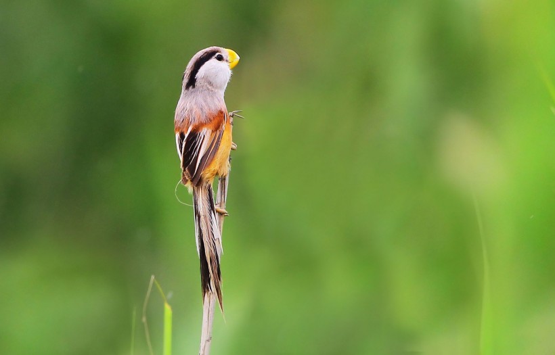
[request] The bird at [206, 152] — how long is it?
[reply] Around 18 cm, longest side.
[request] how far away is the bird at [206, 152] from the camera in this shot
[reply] I'd estimate 70 cm.
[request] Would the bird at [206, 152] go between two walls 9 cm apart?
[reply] yes
